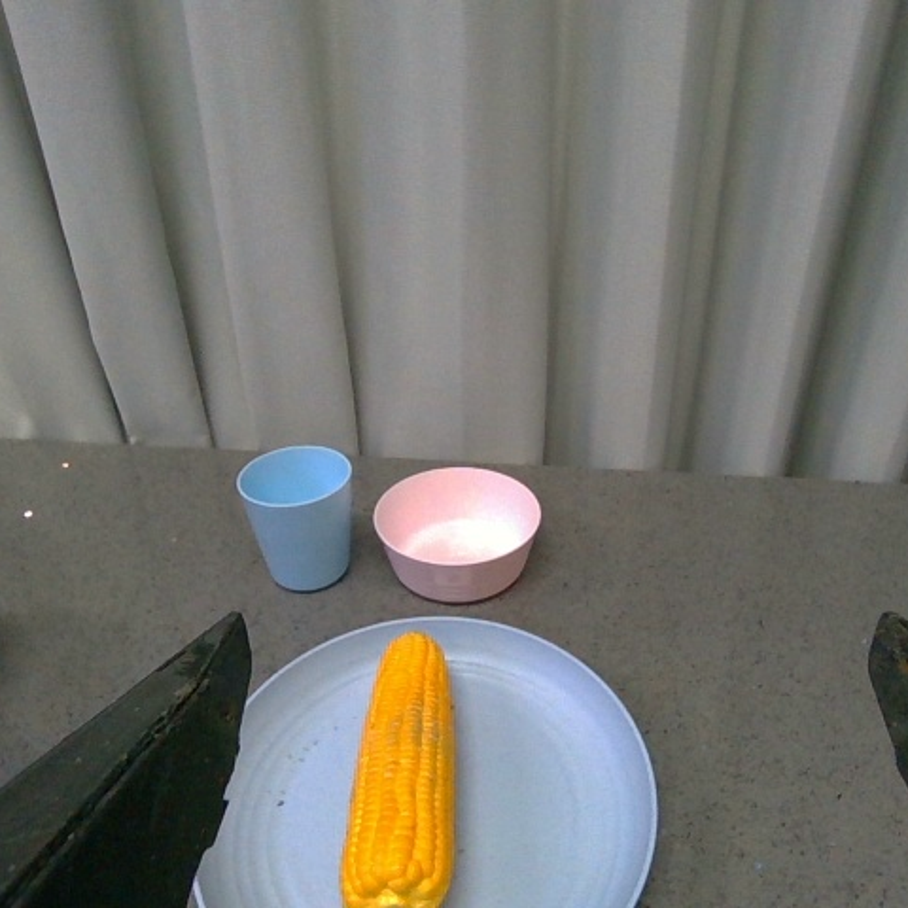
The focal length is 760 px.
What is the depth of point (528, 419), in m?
0.67
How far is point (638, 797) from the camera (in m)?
0.37
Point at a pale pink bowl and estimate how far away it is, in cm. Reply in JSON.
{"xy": [454, 528], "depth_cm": 58.7}
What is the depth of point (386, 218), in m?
0.59
